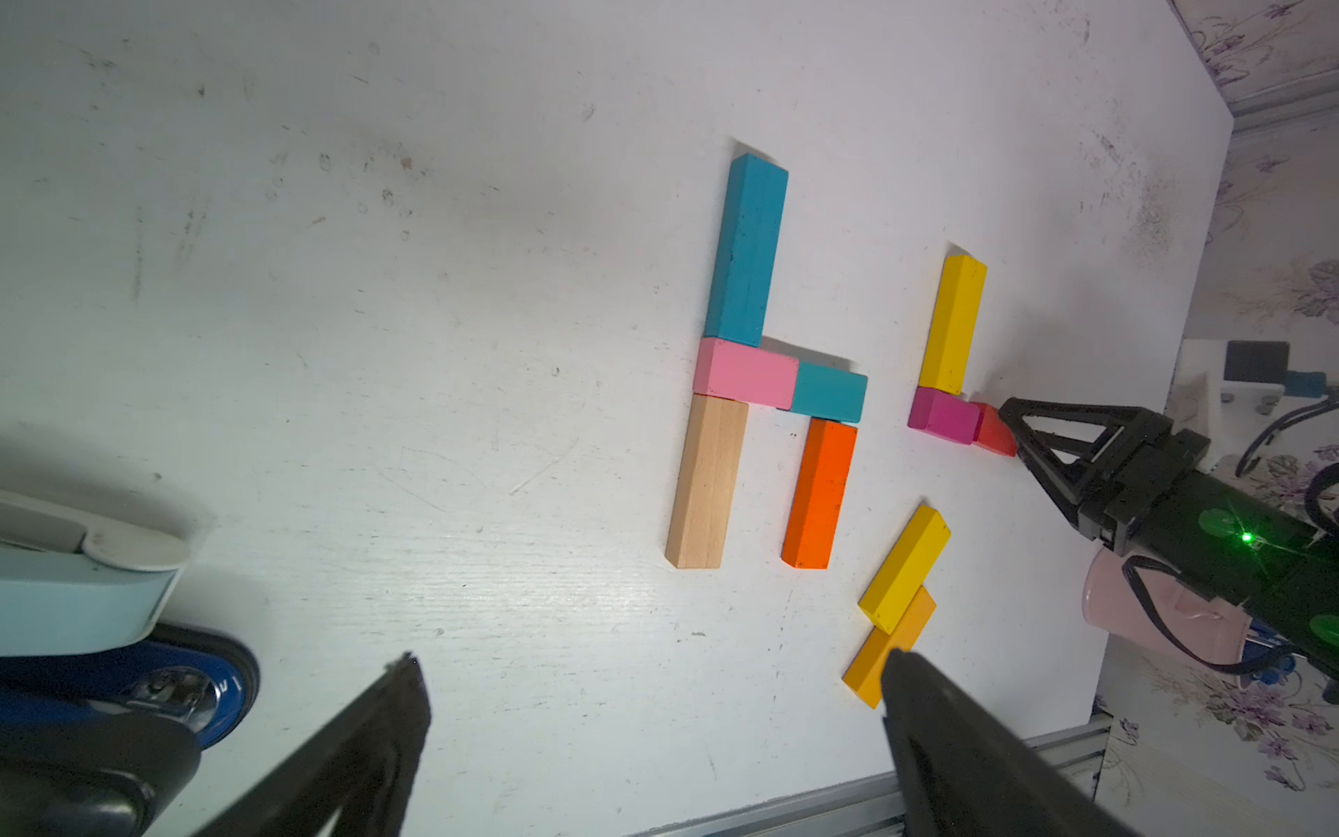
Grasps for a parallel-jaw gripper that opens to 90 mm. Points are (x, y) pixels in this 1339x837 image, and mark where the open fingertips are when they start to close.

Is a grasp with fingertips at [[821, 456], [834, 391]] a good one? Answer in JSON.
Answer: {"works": false, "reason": "too_narrow"}

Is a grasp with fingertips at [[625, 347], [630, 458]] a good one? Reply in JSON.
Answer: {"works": false, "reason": "misses"}

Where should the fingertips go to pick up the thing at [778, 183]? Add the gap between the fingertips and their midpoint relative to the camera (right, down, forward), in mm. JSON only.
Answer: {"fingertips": [[763, 444], [776, 318]], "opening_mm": 70, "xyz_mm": [63, -18, 277]}

